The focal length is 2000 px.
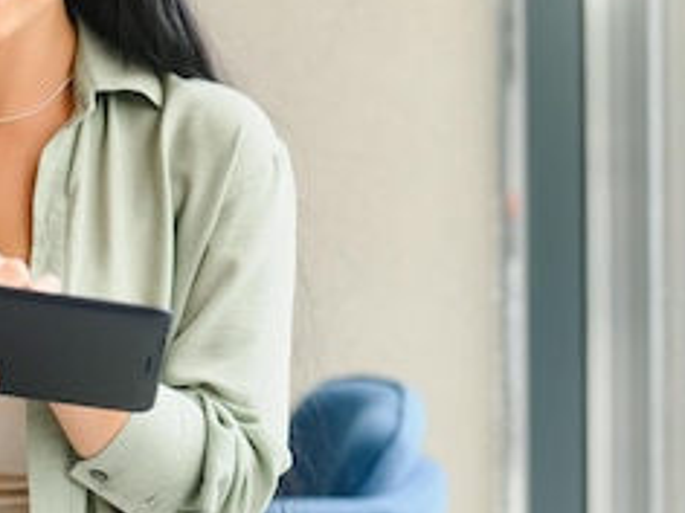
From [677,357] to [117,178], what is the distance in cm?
223

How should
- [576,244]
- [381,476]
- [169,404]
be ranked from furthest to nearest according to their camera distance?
[576,244], [381,476], [169,404]

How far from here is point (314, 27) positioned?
3.94m

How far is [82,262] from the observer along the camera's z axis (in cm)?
147

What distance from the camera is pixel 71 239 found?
1.48 metres

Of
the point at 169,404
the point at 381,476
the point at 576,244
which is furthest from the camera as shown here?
the point at 576,244

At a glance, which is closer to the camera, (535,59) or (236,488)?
(236,488)

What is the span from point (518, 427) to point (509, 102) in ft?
2.08

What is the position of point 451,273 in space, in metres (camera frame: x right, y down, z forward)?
(0.21, 0.03, 3.94)

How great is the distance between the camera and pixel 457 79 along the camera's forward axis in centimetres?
388

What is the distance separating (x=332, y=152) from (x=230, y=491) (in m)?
2.53

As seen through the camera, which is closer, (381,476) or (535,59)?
(381,476)

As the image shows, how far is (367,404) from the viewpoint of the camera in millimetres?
3311

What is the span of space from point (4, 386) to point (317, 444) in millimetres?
2047

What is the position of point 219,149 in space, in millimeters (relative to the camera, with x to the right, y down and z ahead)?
(-93, -81, 1505)

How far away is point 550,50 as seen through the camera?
3.76 metres

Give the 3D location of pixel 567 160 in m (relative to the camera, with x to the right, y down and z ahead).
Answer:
(0.42, -0.18, 3.77)

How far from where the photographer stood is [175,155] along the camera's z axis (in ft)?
4.94

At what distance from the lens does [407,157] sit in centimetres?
392

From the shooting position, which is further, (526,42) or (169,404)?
(526,42)

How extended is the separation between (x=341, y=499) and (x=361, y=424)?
0.21 meters

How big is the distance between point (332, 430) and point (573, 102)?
0.82 meters

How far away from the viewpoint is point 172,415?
1397mm
